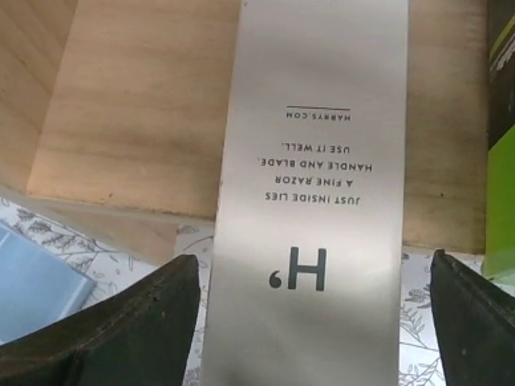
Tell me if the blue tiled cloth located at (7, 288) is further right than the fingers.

No.

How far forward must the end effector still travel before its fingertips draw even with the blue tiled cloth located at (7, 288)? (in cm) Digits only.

11.6

